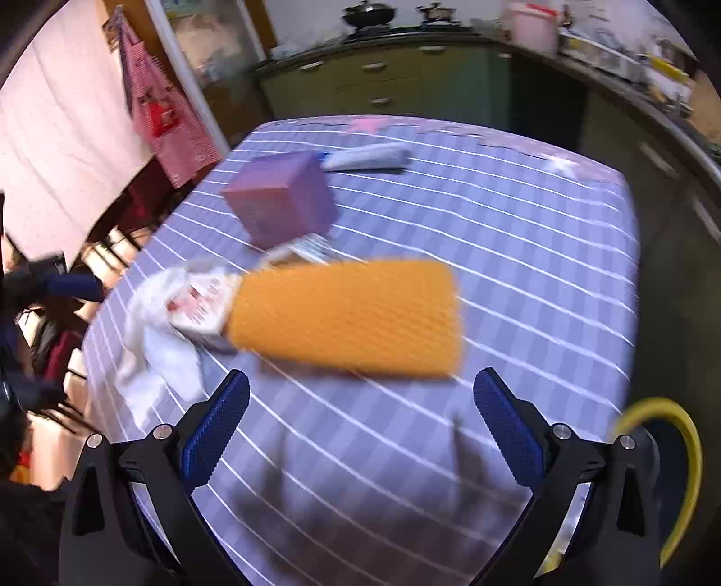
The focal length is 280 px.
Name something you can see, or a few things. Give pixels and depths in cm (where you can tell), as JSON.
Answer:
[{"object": "yellow ring", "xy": [675, 451]}, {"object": "orange foam net", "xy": [348, 316]}, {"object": "carton", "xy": [203, 307], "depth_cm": 19.5}, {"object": "purple box", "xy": [282, 198], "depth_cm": 19.4}]

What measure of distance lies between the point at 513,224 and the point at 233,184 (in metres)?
0.248

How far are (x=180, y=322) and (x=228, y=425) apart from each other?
5.79 inches

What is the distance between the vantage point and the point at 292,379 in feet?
0.603

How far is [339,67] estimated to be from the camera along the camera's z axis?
1.106 m

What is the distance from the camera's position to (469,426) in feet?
0.466

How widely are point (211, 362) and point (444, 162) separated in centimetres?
30.9

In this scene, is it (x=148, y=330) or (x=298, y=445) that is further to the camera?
(x=148, y=330)

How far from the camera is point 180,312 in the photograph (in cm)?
19.8

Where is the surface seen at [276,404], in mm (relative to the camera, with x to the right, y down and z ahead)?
(-55, 74, 176)

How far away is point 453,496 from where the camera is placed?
121mm

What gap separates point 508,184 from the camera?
238 millimetres

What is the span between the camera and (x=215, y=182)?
0.397 meters

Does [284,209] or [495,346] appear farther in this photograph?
[284,209]

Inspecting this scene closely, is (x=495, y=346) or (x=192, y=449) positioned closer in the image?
(x=192, y=449)

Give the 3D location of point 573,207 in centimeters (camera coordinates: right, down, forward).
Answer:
(21.4, -8.8, 20.2)

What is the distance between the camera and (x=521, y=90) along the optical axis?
0.775 m

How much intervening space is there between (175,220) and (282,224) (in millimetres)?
289
